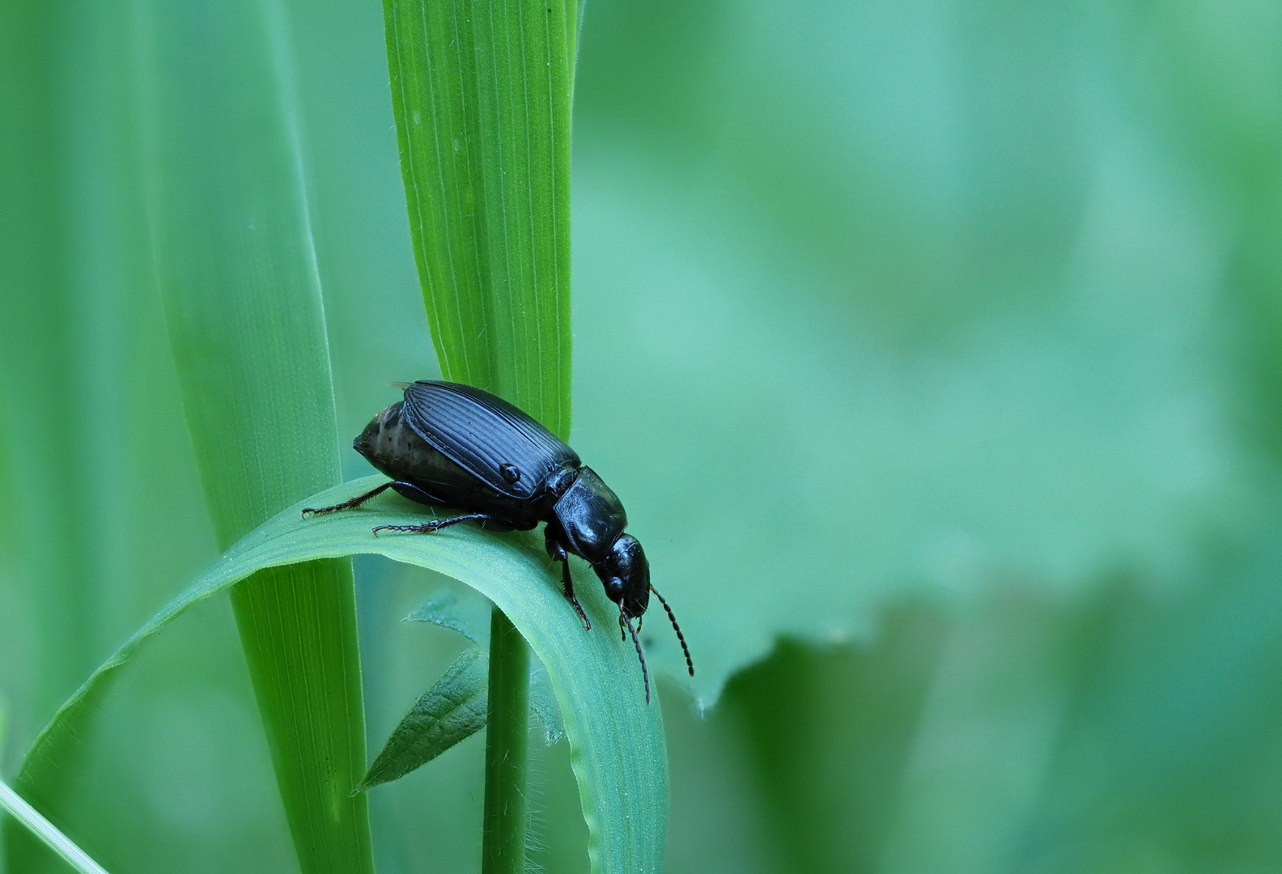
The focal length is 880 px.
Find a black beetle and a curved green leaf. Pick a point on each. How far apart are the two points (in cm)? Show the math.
Black beetle: pixel (507, 487), depth ~ 4.0 cm
Curved green leaf: pixel (436, 720), depth ~ 3.4 cm
Gap in the image plane ~ 0.9 cm
Depth gap = 4.0 - 3.4 = 0.6 cm
Distance = sqrt(gap in the image plane**2 + depth gap**2) = sqrt(0.9**2 + 0.6**2) = 1.1 cm
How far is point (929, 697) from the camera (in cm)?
5.6
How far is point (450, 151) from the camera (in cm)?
3.3
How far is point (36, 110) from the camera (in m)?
0.05
